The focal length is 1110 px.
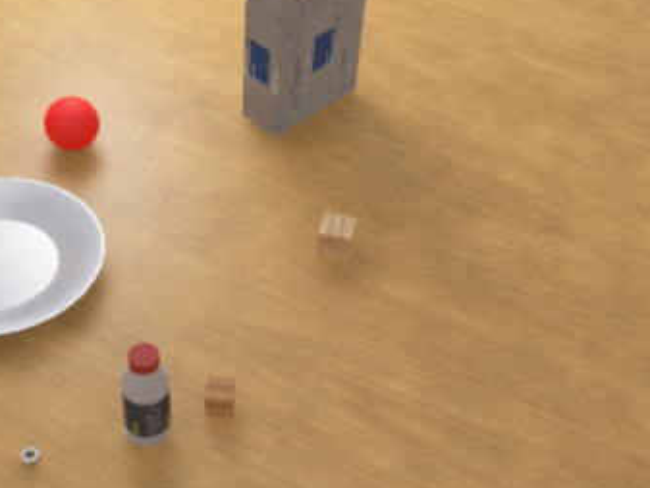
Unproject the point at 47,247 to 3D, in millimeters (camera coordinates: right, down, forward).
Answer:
(-327, 4, 1301)

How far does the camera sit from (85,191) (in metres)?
1.382

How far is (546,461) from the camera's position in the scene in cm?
114.0

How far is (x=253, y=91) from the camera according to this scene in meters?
1.469

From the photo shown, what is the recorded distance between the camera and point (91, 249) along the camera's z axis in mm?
1282

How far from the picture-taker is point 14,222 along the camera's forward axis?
1327mm

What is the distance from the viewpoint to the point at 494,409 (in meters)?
1.183

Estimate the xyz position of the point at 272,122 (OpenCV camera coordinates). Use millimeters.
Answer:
(-69, -161, 1472)

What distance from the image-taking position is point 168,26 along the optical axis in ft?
5.444

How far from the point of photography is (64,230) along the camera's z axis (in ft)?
4.316
